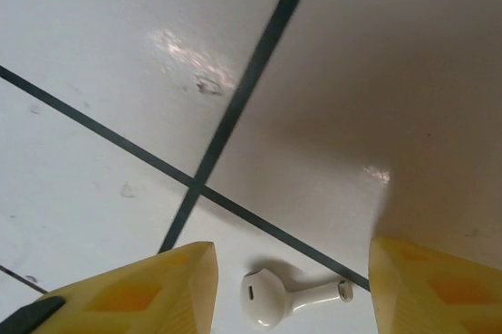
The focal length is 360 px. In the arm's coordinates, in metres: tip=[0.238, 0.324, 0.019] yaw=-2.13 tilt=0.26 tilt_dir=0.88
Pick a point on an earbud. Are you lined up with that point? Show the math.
Earbud: pixel (266, 300)
Spot straight below the gripper: (297, 238)
Offset right in the image: about -0.009 m
Offset up in the image: about -0.022 m
Image right, in the arm's axes = (cos(yaw), sin(yaw)) = (cos(-2.13), sin(-2.13)) = (-0.531, -0.848)
Image up, in the arm's axes = (-sin(yaw), cos(yaw)) = (0.848, -0.531)
Move = offset right * image right + offset up * image up = -0.009 * (-0.531, -0.848) + (-0.022) * (0.848, -0.531) = (-0.014, 0.019) m
Target = tip + move = (0.238, 0.324) + (-0.014, 0.019) = (0.224, 0.343) m
Length of the move = sqrt((-0.014)^2 + 0.019^2) = 0.024 m
Lined up (within 0.02 m)? 0.024 >= 0.02, so no
